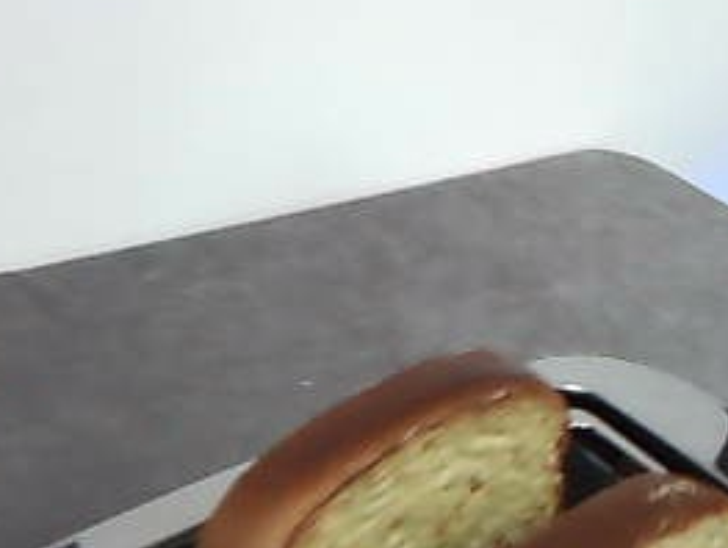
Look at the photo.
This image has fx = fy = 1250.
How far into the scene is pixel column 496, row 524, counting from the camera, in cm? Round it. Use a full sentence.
From where the picture was taken, pixel column 496, row 524 is about 29 cm away.
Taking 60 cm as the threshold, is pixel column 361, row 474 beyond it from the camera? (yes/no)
no
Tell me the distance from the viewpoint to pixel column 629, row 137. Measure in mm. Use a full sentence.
Pixel column 629, row 137 has a depth from the camera of 1068 mm.
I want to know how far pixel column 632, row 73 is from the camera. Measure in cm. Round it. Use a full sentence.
From where the picture was taken, pixel column 632, row 73 is about 101 cm away.
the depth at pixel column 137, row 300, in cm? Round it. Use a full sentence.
The range from the camera to pixel column 137, row 300 is 69 cm.
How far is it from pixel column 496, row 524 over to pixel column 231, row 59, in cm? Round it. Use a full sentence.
Pixel column 496, row 524 and pixel column 231, row 59 are 48 cm apart.
